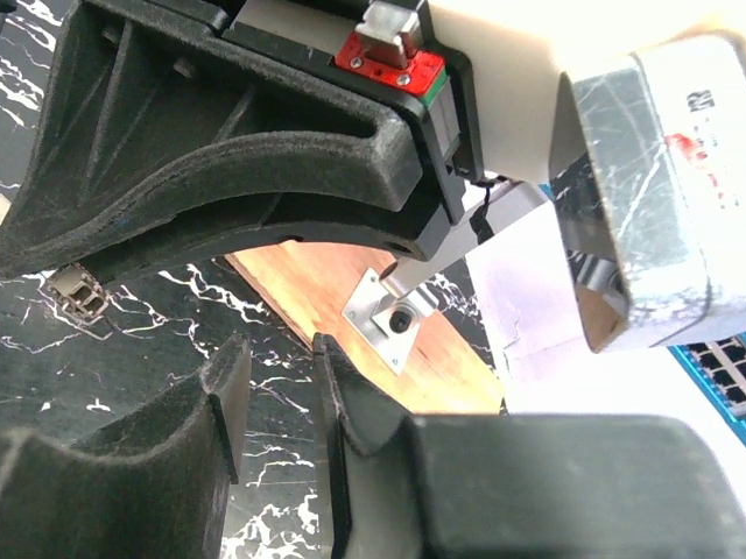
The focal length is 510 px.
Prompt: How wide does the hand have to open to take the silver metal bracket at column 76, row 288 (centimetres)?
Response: 1.7 centimetres

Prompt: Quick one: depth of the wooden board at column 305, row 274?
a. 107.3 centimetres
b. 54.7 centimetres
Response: b

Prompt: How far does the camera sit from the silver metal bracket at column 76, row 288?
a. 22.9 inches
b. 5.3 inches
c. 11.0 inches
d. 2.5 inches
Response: b

